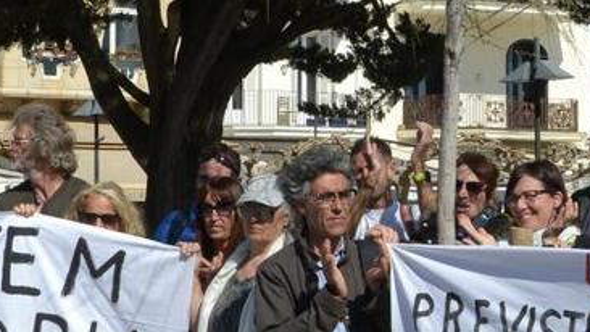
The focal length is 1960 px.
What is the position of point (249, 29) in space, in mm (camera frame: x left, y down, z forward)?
(421, -1247, 18056)

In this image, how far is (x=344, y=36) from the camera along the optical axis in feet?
66.0

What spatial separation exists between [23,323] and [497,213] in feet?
7.71

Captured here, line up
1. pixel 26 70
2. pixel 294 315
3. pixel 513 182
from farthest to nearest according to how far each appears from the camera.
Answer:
pixel 26 70, pixel 513 182, pixel 294 315

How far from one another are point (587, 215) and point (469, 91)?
162 feet

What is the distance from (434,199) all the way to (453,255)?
145 inches

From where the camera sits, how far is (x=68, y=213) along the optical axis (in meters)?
7.54

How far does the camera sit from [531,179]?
754 cm

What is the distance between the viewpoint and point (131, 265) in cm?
721

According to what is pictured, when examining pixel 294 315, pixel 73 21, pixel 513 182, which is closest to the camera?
pixel 294 315

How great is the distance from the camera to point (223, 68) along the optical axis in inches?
702

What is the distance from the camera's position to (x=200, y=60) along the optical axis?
55.7 feet

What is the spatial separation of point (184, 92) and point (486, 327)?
10685mm

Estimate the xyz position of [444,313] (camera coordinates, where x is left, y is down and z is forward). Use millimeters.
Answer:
(-497, 491, 6530)

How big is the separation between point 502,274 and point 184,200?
1088cm

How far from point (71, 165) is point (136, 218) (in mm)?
506

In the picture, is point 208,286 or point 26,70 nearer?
point 208,286

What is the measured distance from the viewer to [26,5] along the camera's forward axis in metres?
17.6

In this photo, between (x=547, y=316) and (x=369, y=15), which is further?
(x=369, y=15)

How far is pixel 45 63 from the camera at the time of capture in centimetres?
4871

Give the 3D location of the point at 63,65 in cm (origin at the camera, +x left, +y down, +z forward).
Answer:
(559, -243, 4766)

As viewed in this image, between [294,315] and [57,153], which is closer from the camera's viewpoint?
[294,315]

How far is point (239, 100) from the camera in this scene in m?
52.8
